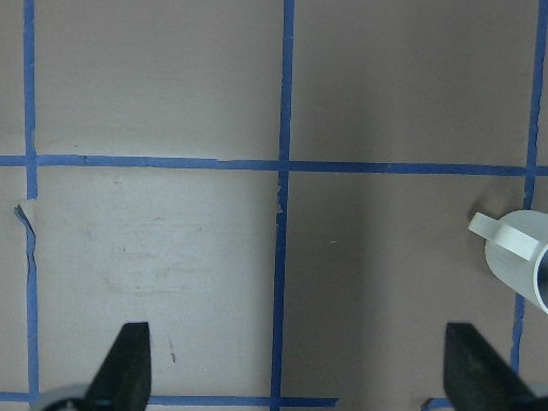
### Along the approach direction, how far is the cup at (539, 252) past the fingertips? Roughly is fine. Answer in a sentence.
The gripper's remaining advance to be level with the cup at (539, 252) is 0.23 meters.

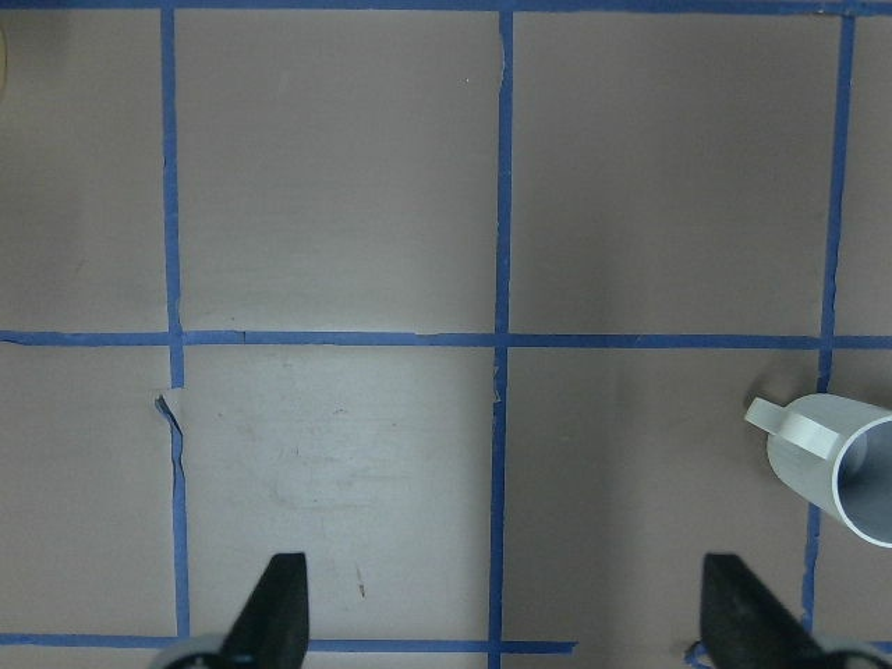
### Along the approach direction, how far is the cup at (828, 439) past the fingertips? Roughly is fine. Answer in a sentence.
The gripper's remaining advance to be level with the cup at (828, 439) is 0.24 meters.

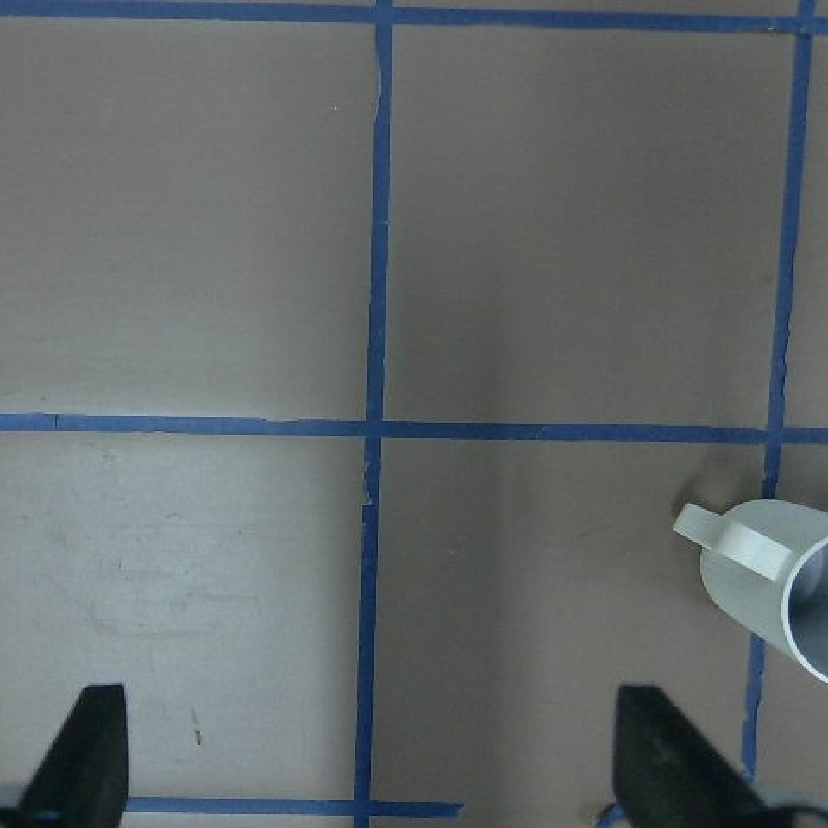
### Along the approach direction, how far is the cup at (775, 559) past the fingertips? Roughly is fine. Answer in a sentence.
The gripper's remaining advance to be level with the cup at (775, 559) is 0.24 meters.

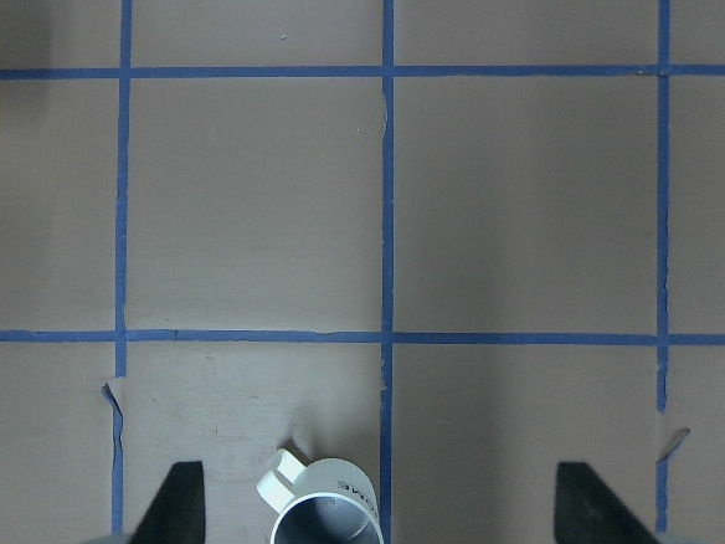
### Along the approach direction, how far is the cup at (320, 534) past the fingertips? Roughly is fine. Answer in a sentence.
The gripper's remaining advance to be level with the cup at (320, 534) is 0.33 meters.

